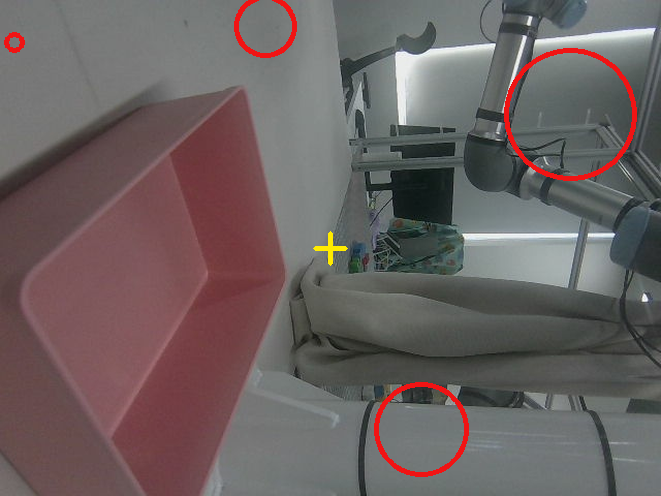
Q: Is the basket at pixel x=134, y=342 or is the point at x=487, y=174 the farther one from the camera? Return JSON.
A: {"estimate": "point at x=487, y=174"}
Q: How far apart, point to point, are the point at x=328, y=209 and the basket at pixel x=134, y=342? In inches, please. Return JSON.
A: {"estimate_in": 35.9}
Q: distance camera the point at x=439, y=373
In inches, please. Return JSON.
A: {"estimate_in": 36.2}
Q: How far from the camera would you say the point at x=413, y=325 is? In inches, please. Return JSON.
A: {"estimate_in": 35.8}
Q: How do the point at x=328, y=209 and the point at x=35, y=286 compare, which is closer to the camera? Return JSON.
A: {"estimate": "point at x=35, y=286"}
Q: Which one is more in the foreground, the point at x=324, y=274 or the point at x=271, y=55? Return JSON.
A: {"estimate": "point at x=271, y=55"}
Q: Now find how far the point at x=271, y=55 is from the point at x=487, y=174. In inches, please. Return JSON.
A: {"estimate_in": 23.4}
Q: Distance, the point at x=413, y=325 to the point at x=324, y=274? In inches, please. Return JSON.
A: {"estimate_in": 9.8}
